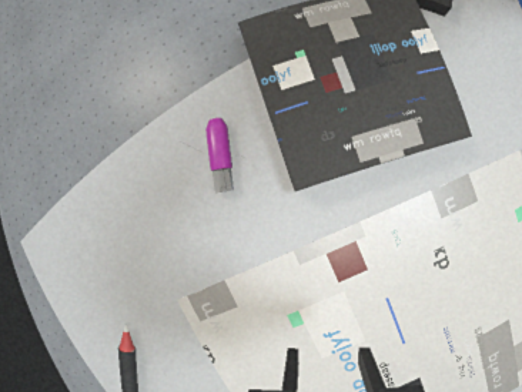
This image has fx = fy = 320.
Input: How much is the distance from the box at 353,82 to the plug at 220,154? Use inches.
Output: 3.8 inches
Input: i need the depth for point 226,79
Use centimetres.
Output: 22.1 centimetres
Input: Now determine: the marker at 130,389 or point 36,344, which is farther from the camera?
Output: point 36,344
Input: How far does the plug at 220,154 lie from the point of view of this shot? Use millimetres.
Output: 210 millimetres
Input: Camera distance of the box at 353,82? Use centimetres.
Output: 18.4 centimetres
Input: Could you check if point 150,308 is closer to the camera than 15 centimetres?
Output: nope
